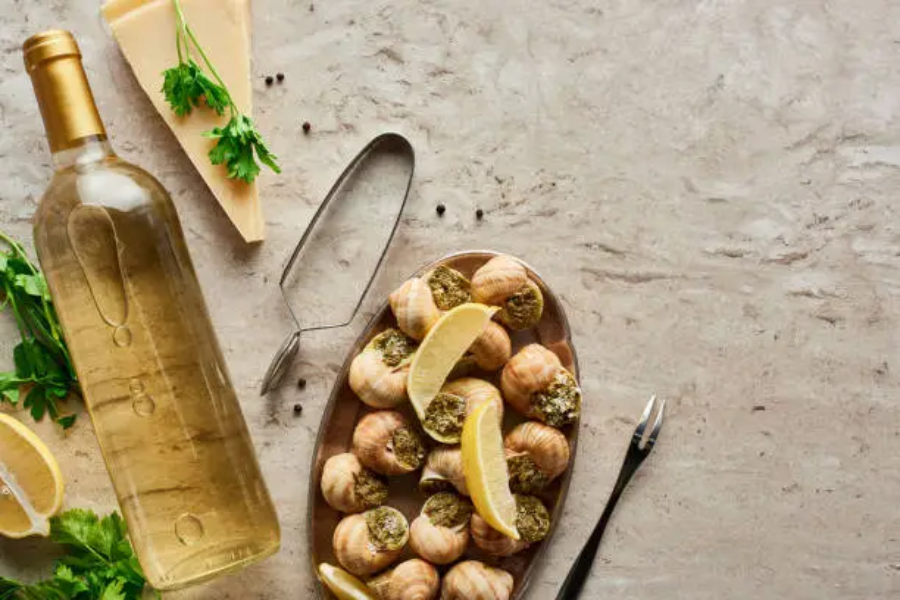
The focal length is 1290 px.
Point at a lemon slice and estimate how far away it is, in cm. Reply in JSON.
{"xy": [488, 469], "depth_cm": 69.3}
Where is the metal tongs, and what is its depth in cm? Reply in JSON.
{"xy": [336, 188], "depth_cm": 75.4}
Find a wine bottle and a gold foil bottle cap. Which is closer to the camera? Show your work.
Wine bottle: pixel (143, 344), depth ≈ 68.5 cm
Gold foil bottle cap: pixel (62, 88), depth ≈ 62.1 cm
Compare the depths: 62.1 < 68.5
Closer to the camera: gold foil bottle cap
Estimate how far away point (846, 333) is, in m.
0.757
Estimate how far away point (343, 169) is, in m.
0.757
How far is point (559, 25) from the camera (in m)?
0.754
